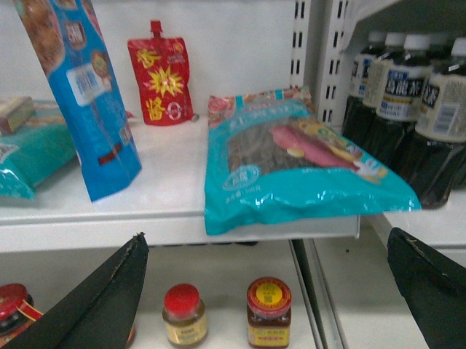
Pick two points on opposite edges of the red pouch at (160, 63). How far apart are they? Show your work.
Physical span ≈ 17.2 cm
Opposite edges: (151, 21), (173, 124)
Span in pixels = sqrt((173 - 151)^2 + (124 - 21)^2) = 105 px
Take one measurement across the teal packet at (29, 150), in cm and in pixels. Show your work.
Physical span ≈ 6.7 cm
Opposite edges: (12, 133), (52, 173)
Span in pixels = sqrt((52 - 12)^2 + (173 - 133)^2) = 57 px
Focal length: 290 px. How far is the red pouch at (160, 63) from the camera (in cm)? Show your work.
Distance from the camera = focal length * physical span / span in pixels = 290 * 17.2 / 105 = 47.5 cm
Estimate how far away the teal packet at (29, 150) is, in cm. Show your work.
Distance from the camera = focal length * physical span / span in pixels = 290 * 6.7 / 57 = 34.1 cm
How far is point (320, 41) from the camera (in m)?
0.565
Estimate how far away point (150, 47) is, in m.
0.485
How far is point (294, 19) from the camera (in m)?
0.529
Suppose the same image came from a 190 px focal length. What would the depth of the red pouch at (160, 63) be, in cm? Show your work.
Distance from the camera = focal length * physical span / span in pixels = 190 * 17.2 / 105 = 31.1 cm
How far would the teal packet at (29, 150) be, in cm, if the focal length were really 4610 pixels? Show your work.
Distance from the camera = focal length * physical span / span in pixels = 4610 * 6.7 / 57 = 541.9 cm
